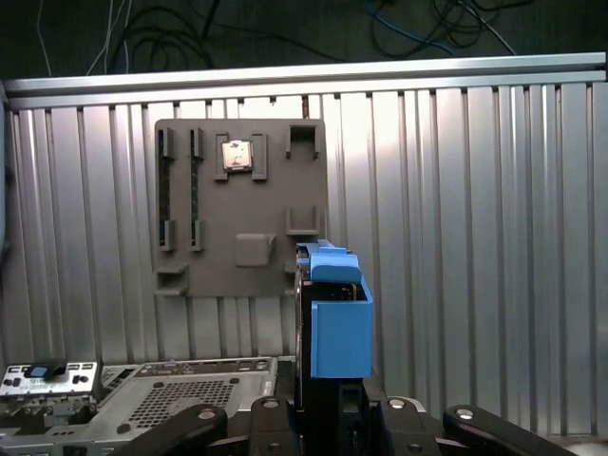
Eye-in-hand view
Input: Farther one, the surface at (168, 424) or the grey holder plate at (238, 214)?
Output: Probably the grey holder plate at (238, 214).
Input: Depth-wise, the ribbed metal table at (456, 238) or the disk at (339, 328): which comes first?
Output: That would be the disk.
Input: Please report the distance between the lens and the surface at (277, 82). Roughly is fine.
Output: About 466 millimeters.
